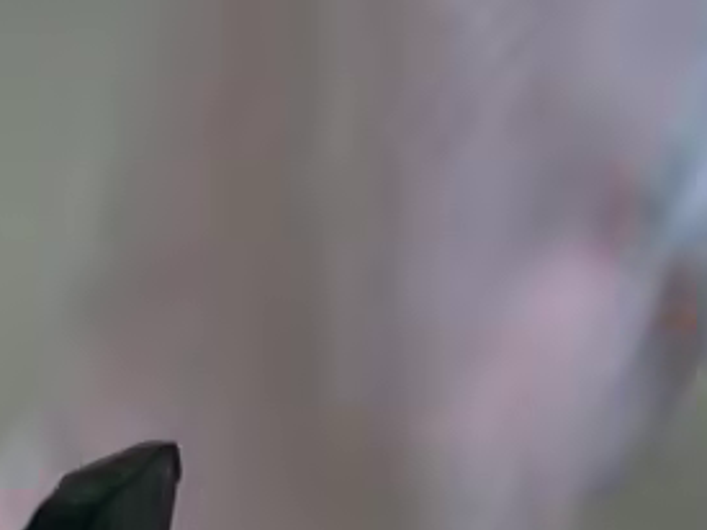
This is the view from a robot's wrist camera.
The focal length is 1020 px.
Give me the direct distance from the surface at [170, 364] to the surface at [75, 129]. In cm, please. Number only. 16.5
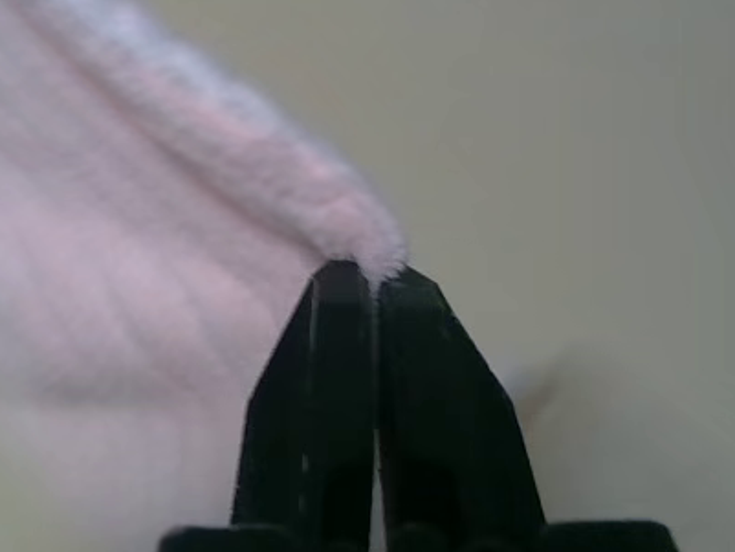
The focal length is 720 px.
Give me the direct distance from the surface at [712, 461] to the surface at [455, 292]. In cm, please. Number only. 9.9
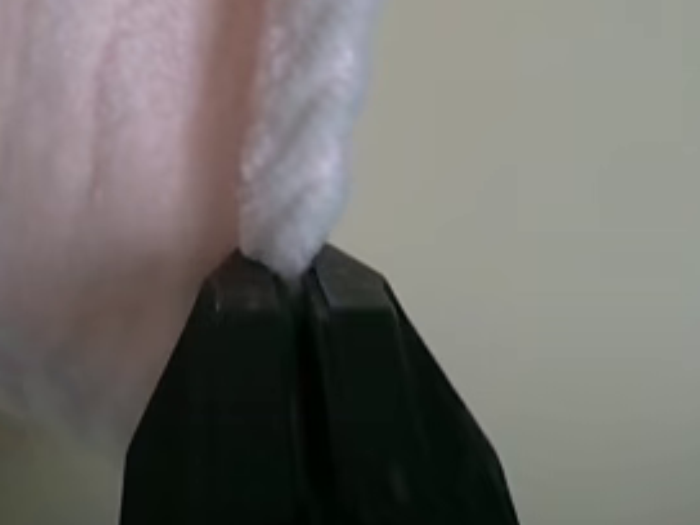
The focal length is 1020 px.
Give me the direct distance from the surface at [78, 407] to the surface at [220, 45]. In cm, please. Number only. 6.9
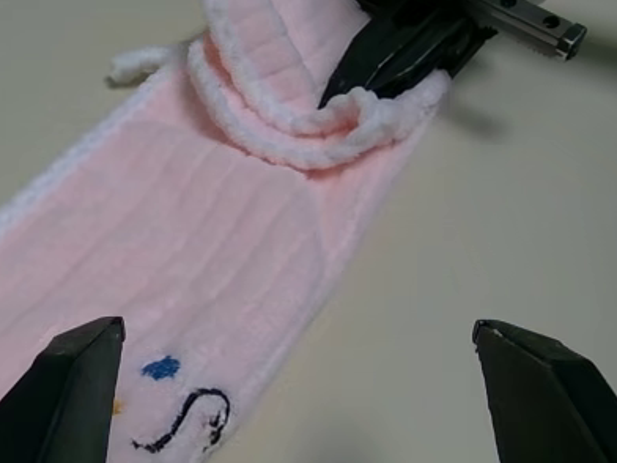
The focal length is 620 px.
Give me the direct distance from the surface at [509, 347] to the surface at [480, 38]. In cm, please. Number only. 25.3
